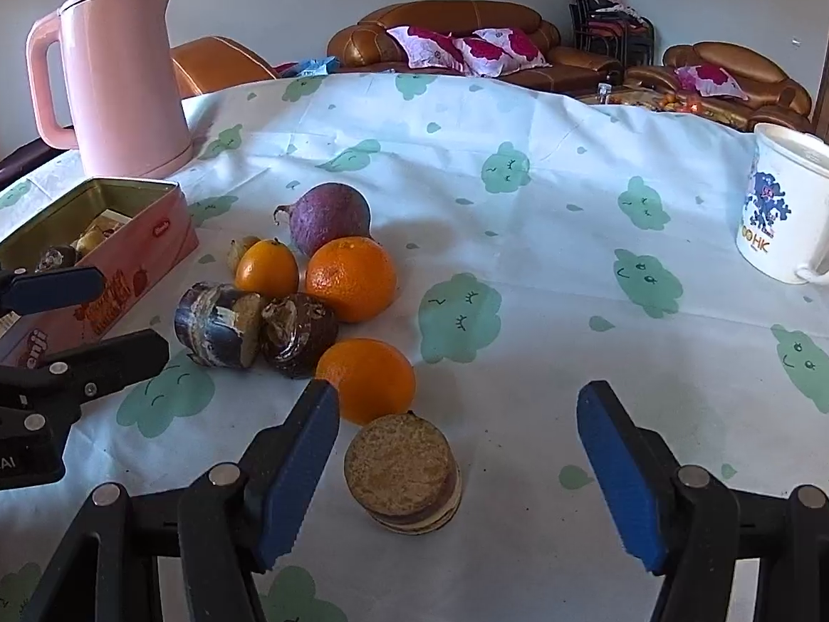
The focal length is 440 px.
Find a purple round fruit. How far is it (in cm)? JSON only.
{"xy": [330, 211], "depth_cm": 23.4}
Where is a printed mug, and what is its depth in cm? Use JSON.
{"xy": [805, 189], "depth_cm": 21.6}
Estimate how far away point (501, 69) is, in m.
2.51
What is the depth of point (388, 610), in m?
0.11
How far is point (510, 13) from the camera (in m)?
3.00
